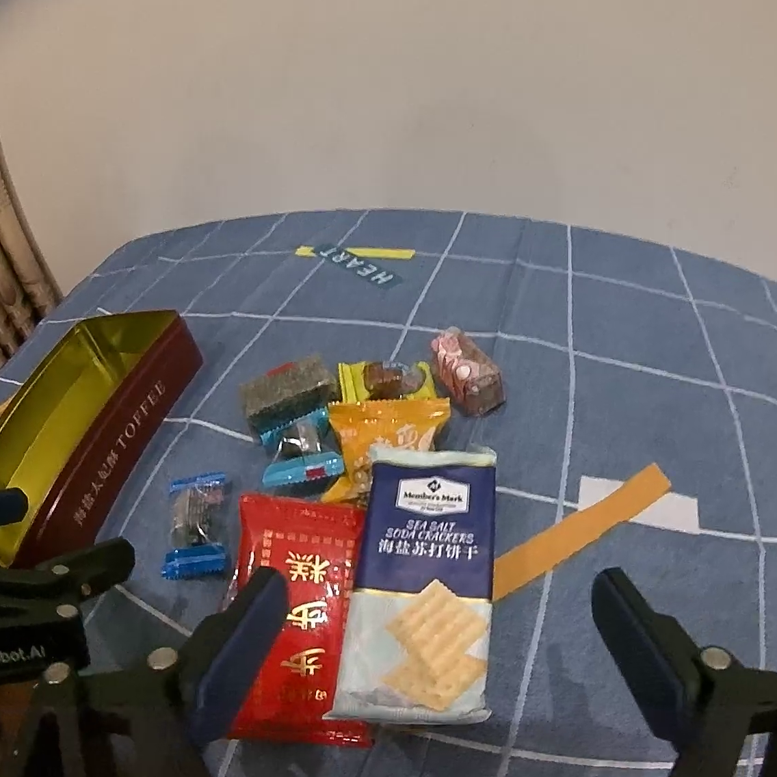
[request] Suppose the orange strip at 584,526 is to be moved into the navy soda cracker pack at 413,665's column of the photo. Is the needed shift toward the left?
[reply] Yes
[request] A person facing the same way as the camera: which side of the navy soda cracker pack at 413,665 is the orange strip on for them, right or left?
[reply] Right
[request] Dragging both straight at the camera, does the orange strip reach it after the navy soda cracker pack at 413,665?
[reply] Yes
[request] If the photo were rotated 90 degrees clockwise, which would be further right: the navy soda cracker pack at 413,665 or the orange strip?
[reply] The orange strip
[request] Which fits the blank to make this true, closer to or farther from: 'the navy soda cracker pack at 413,665 is ___ the camera than the orange strip'?
[reply] Closer to
